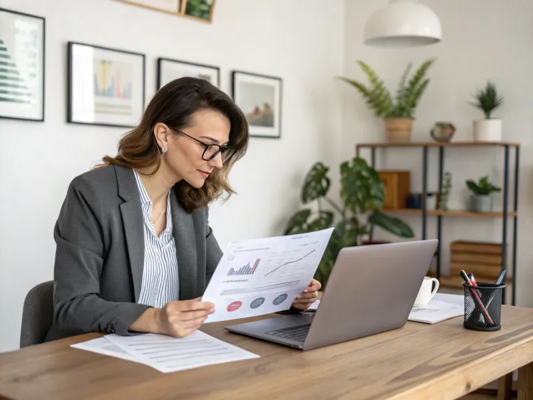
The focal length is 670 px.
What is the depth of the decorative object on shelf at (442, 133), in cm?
435.9
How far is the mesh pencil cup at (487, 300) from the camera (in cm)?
157.6
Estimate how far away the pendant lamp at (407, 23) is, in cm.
326.6
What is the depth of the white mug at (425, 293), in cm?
182.3
